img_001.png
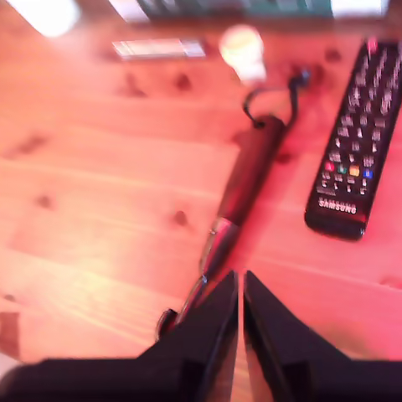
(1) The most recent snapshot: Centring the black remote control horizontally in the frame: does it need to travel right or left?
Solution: left
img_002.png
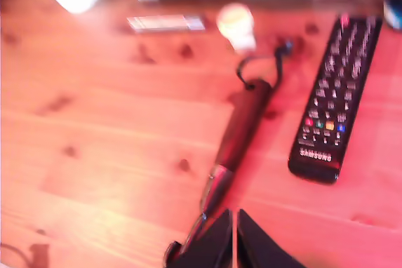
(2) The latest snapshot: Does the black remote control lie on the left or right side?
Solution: right
